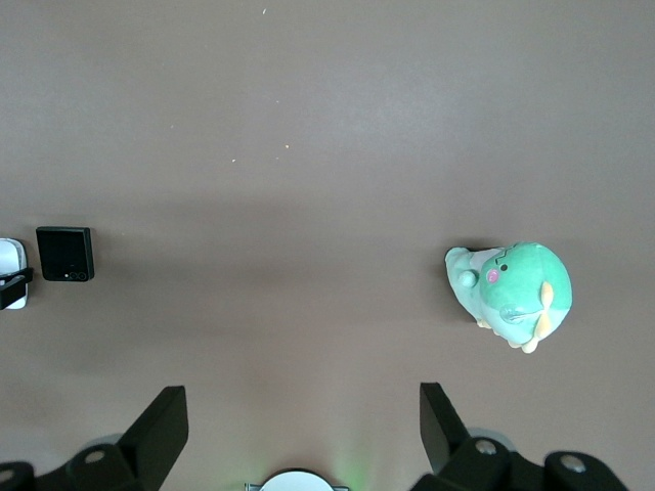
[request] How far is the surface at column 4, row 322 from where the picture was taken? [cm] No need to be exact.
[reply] Around 63 cm.
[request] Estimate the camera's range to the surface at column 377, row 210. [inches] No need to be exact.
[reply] Around 24 in.
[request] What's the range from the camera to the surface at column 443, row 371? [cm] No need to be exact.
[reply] Around 66 cm.
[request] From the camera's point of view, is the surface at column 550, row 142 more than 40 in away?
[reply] No.
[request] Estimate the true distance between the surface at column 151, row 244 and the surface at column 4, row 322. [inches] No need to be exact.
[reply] Around 11 in.
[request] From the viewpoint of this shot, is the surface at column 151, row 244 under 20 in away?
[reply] No.
